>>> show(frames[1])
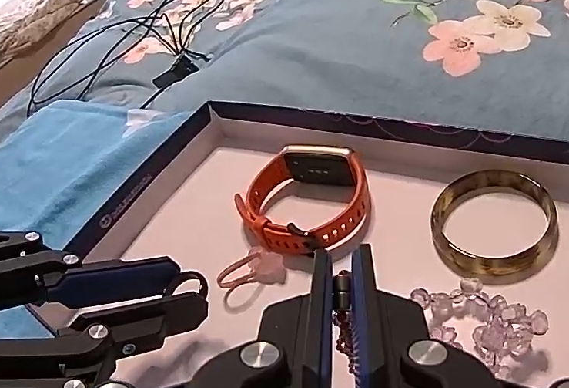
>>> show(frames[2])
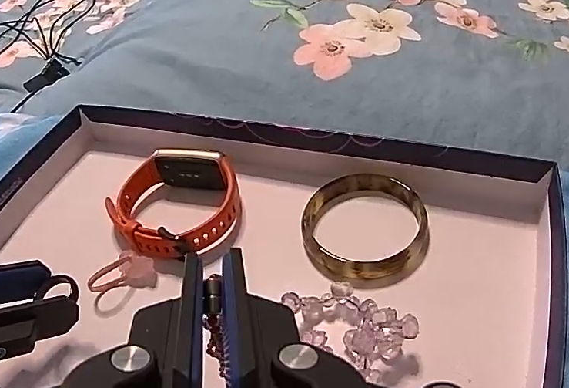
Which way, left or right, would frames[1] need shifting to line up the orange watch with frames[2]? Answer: left
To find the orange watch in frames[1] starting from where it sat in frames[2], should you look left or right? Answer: right
